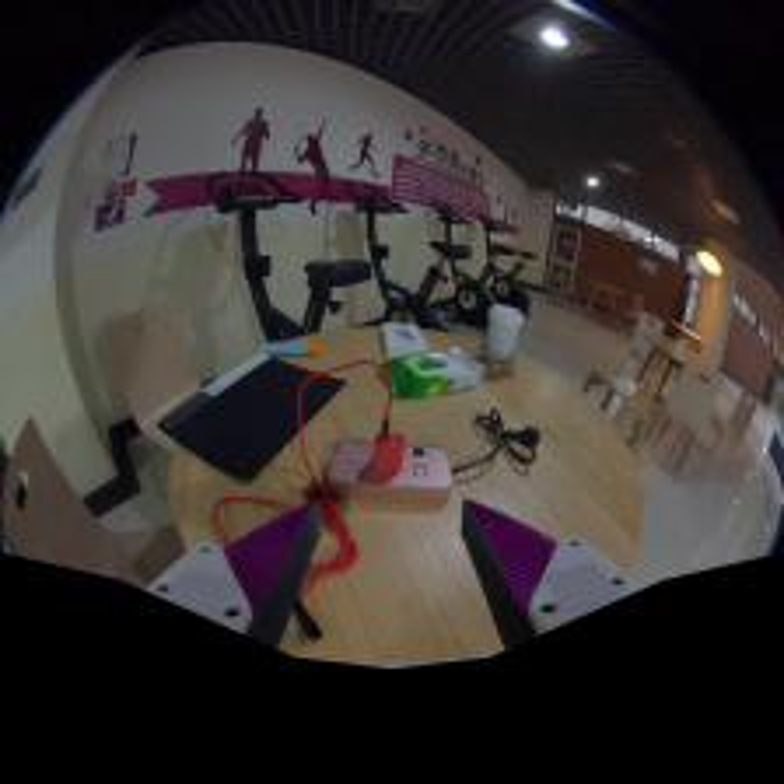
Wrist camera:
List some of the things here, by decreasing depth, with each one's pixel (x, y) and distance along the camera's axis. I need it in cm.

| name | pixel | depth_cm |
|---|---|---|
| wooden chair | [635, 309] | 521.6 |
| exercise bike | [505, 288] | 416.2 |
| exercise bike | [470, 302] | 327.2 |
| exercise bike | [400, 302] | 223.5 |
| wooden chair | [635, 407] | 140.7 |
| exercise bike | [257, 190] | 126.1 |
| wooden chair | [148, 351] | 92.9 |
| white box | [400, 341] | 78.5 |
| white cup | [505, 323] | 67.8 |
| green tissue pack | [421, 376] | 60.5 |
| black power cord | [519, 446] | 49.4 |
| black mouse pad | [239, 428] | 45.8 |
| pink power strip | [425, 481] | 37.6 |
| red charger | [390, 449] | 36.8 |
| red cable | [334, 519] | 34.4 |

